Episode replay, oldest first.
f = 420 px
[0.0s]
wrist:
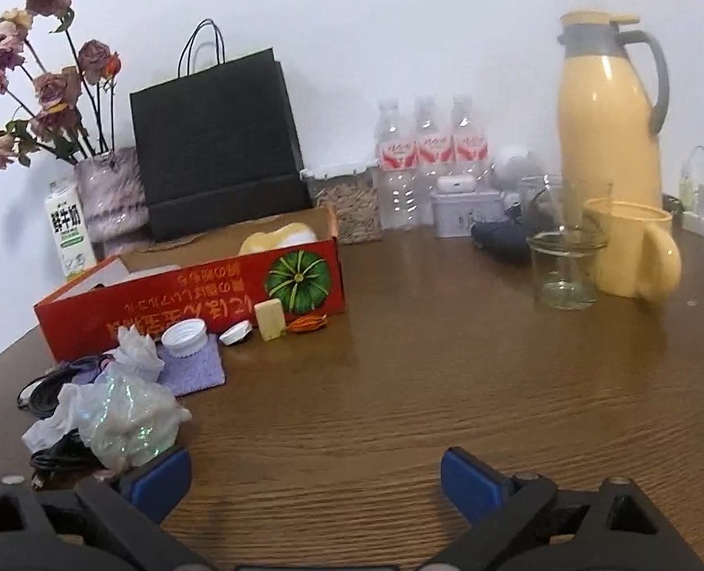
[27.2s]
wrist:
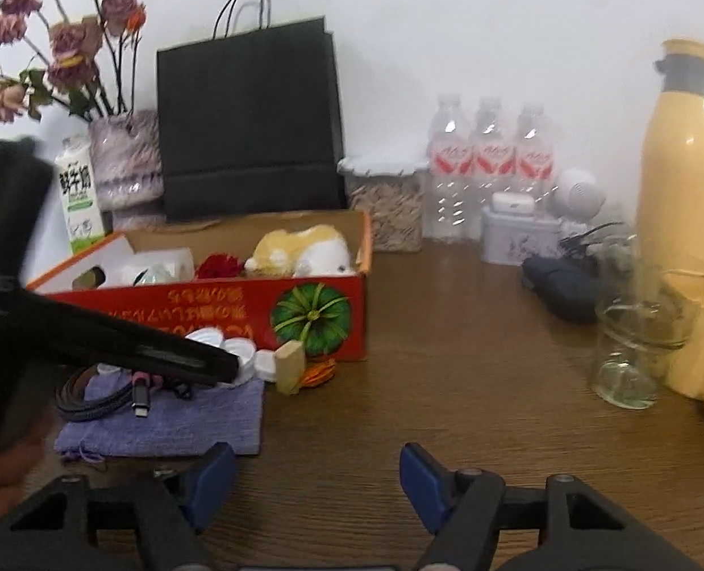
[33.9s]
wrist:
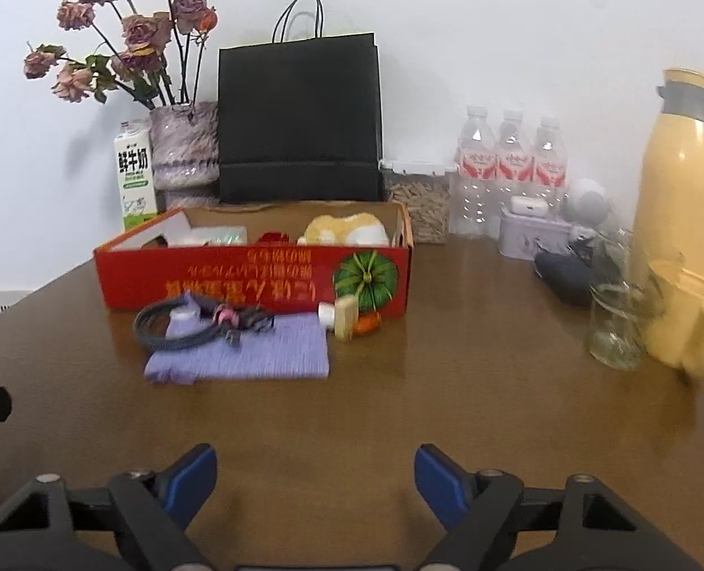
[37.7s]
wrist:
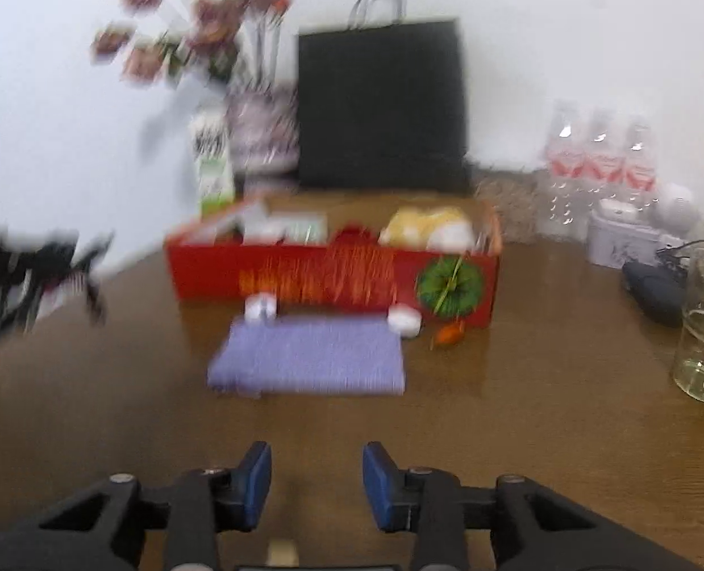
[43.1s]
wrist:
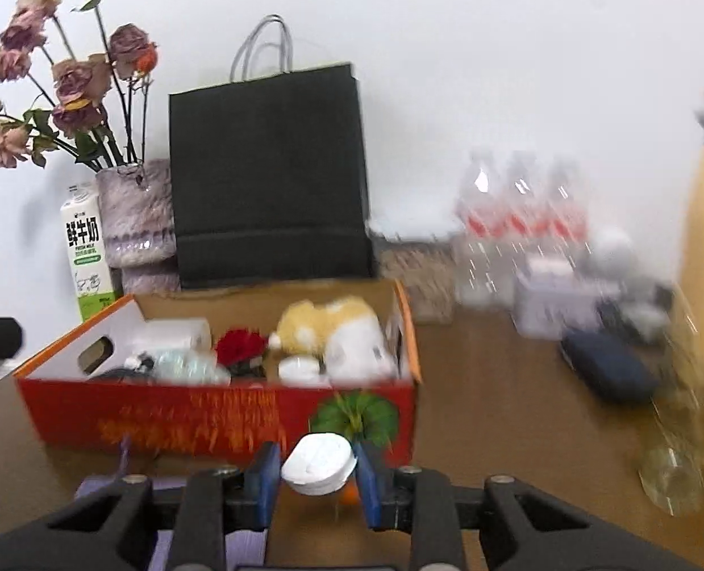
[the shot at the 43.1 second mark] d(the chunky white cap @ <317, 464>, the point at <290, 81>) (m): 0.455
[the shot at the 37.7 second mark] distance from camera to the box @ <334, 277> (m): 0.370
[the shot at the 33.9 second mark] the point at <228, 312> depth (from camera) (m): 0.347
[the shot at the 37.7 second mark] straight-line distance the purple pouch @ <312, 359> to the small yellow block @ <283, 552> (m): 0.161
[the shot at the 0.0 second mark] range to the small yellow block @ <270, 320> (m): 0.350
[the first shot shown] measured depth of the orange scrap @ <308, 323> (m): 0.353
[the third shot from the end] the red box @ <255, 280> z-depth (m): 0.386
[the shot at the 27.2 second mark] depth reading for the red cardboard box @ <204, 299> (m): 0.296
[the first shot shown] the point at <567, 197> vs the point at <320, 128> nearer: point at <567, 197>
